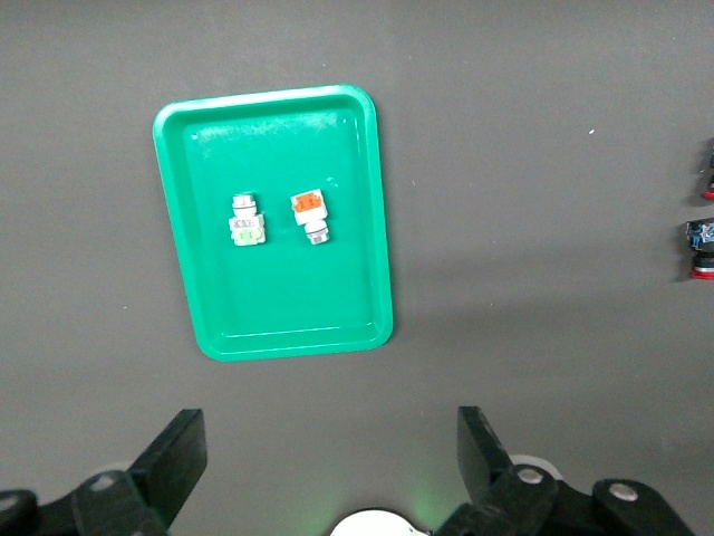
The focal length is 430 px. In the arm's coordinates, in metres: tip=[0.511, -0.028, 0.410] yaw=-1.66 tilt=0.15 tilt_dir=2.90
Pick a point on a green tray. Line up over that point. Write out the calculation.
Green tray: at (286, 296)
Spot straight below the gripper: (359, 246)
Offset right in the image ≈ -0.101 m
Offset up in the image ≈ -0.066 m
Image right, in the arm's axes = (cos(yaw), sin(yaw)) = (cos(-1.66), sin(-1.66)) = (-0.089, -0.996)
Image up, in the arm's axes = (-sin(yaw), cos(yaw)) = (0.996, -0.089)
Move = offset right * image right + offset up * image up = -0.101 * (-0.089, -0.996) + (-0.066) * (0.996, -0.089) = (-0.057, 0.106) m
Goal = tip + move = (0.511, -0.028) + (-0.057, 0.106) = (0.454, 0.078) m
Distance to move = sqrt((-0.057)^2 + 0.106^2) = 0.120 m
Already lined up (within 0.02 m)? 0.120 >= 0.02, so no
